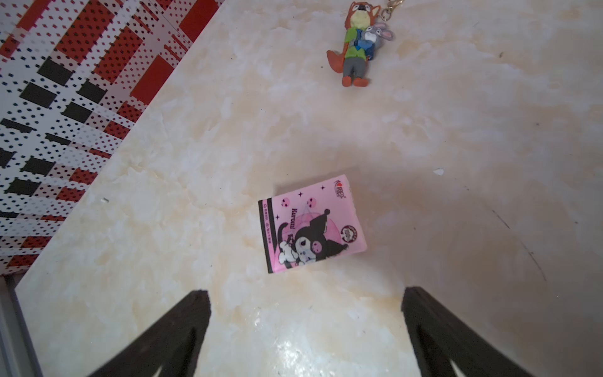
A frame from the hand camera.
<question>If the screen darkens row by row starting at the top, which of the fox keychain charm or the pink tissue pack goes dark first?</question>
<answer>The fox keychain charm</answer>
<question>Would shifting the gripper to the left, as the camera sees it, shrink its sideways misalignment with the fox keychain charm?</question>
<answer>No</answer>
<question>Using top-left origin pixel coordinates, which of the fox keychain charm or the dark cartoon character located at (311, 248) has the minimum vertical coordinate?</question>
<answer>The fox keychain charm</answer>
